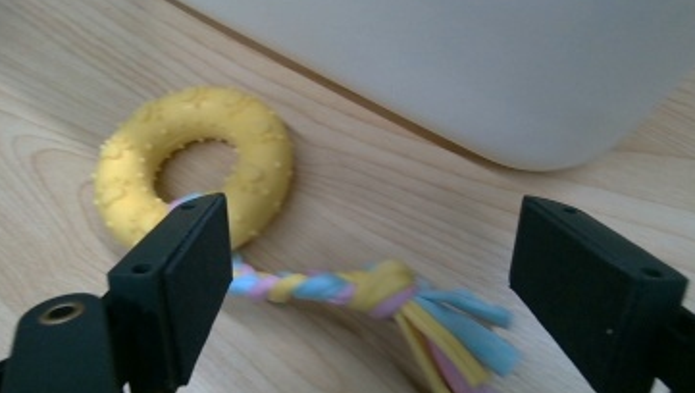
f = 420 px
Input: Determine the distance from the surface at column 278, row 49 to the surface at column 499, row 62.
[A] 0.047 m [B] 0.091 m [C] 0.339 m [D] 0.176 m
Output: B
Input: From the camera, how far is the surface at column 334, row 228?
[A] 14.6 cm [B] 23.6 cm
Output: A
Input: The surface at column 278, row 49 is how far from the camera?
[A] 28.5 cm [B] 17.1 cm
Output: B
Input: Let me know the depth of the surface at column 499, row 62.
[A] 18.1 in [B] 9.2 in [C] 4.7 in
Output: C
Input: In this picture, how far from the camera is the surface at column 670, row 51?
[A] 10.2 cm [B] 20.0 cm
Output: A
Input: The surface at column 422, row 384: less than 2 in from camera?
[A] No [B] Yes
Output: A
